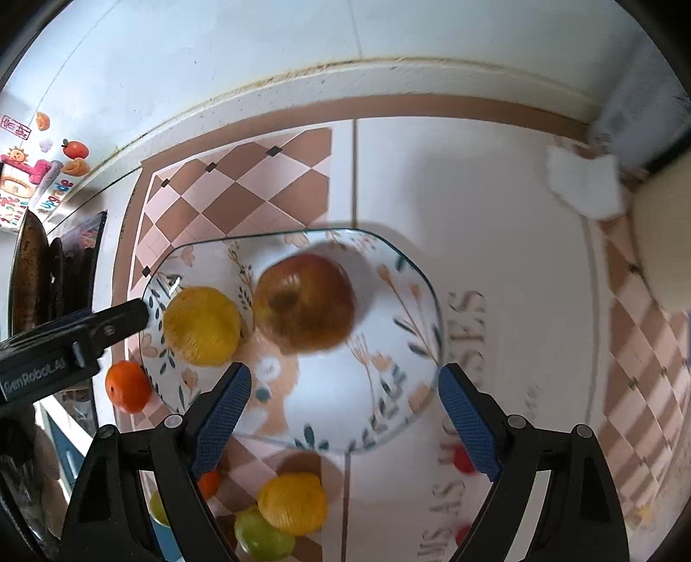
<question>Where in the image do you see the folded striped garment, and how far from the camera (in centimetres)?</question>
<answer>This photo doesn't show any folded striped garment.</answer>
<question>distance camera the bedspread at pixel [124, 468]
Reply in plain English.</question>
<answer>No bedspread in view, so I can't say.</answer>
<question>Give the pixel coordinates of any yellow citrus.</question>
<answer>[203, 325]</answer>
<question>How wide is the apple at pixel [305, 300] from the gripper's point of view? Reply in plain English.</question>
<answer>roughly 6.1 centimetres</answer>
